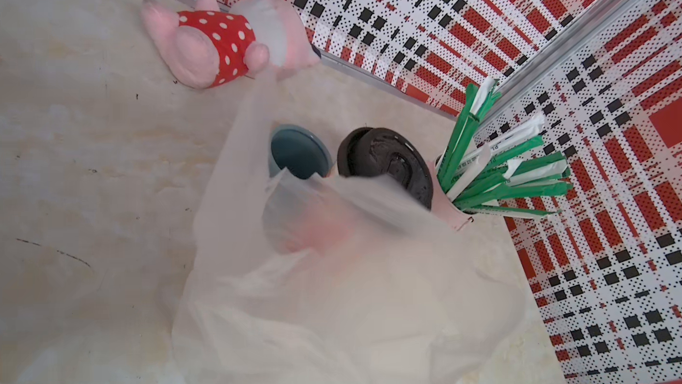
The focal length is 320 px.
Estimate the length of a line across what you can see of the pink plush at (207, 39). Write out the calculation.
Real size ≈ 16.8 cm
Opposite edges: (155, 45), (304, 29)
Size in pixels = √((304 − 155)² + (45 − 29)²) = 150 px
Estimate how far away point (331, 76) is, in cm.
55.0
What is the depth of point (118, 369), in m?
0.24
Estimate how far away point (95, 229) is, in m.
0.27
